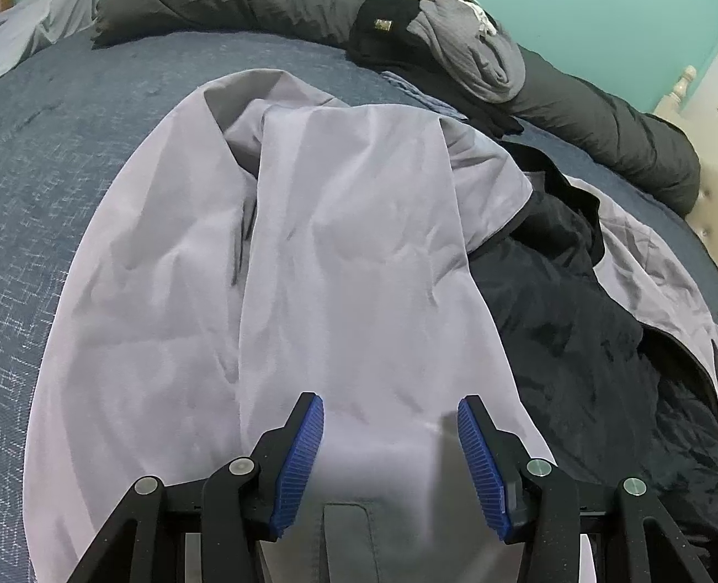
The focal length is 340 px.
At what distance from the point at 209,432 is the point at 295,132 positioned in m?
0.14

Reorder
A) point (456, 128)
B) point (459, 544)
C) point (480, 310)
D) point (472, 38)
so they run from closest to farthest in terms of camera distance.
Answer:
point (459, 544), point (480, 310), point (456, 128), point (472, 38)

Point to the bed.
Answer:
(29,166)

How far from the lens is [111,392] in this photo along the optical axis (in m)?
0.09

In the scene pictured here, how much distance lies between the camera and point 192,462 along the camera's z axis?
0.10 meters

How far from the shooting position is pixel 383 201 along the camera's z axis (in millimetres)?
139

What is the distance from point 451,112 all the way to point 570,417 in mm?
467

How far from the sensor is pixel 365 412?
120 millimetres

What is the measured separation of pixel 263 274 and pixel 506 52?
2.488 feet

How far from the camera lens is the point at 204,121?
13.1 centimetres

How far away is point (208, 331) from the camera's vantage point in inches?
4.54

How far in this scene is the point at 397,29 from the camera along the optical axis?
46.9cm

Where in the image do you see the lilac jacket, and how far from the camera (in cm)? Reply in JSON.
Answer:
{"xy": [333, 243], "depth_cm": 13.2}

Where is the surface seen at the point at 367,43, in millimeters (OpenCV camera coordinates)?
(6, -443, 481)

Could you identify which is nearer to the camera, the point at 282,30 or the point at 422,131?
the point at 422,131

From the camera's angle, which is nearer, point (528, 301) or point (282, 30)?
point (528, 301)

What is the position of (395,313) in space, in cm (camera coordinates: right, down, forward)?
(1.4, 0.9, 13.1)

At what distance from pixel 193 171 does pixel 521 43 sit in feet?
3.50

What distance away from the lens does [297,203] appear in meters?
0.13
